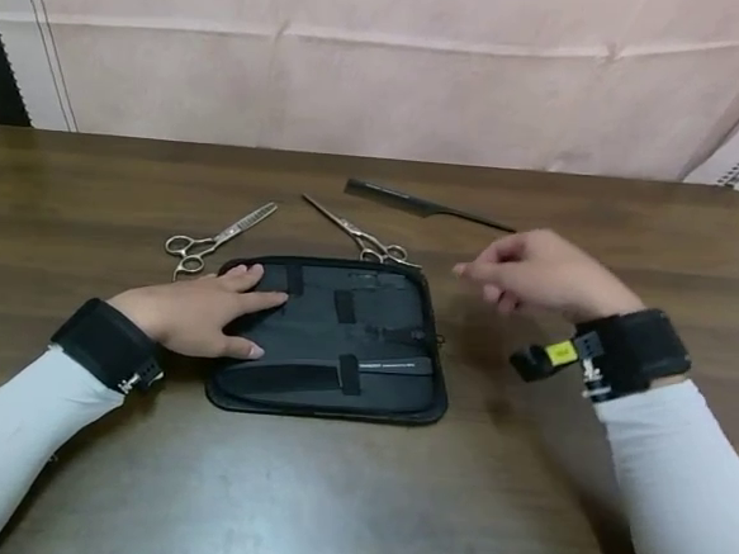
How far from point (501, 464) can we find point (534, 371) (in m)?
0.097

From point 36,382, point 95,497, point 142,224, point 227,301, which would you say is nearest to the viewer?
point 36,382

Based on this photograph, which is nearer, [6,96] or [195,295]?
[195,295]

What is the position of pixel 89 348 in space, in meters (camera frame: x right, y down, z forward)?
(-0.200, 0.057, 0.405)

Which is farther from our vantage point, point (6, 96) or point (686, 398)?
point (6, 96)

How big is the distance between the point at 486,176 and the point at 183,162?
384 millimetres

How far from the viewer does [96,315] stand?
424 mm

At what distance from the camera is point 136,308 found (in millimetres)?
438

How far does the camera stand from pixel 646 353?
18.44 inches

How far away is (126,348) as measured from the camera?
0.420 meters

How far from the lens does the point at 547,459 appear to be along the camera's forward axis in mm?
553

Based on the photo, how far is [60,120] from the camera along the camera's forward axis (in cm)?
69.7

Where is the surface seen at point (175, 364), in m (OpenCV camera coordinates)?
(-0.170, 0.087, 0.512)

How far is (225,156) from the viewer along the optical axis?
0.756m

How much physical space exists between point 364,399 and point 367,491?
0.282ft

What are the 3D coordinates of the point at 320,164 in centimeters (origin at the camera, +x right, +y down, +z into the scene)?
(-6.2, -15.7, 77.5)

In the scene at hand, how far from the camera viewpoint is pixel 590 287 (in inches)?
19.60

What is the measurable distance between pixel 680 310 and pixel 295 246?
39.7cm

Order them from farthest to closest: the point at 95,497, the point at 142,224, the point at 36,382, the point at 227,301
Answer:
1. the point at 142,224
2. the point at 227,301
3. the point at 95,497
4. the point at 36,382

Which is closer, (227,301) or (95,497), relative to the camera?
(95,497)

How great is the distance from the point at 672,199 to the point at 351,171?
1.303 feet

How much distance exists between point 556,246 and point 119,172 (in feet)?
1.602

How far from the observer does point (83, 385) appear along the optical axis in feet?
1.308
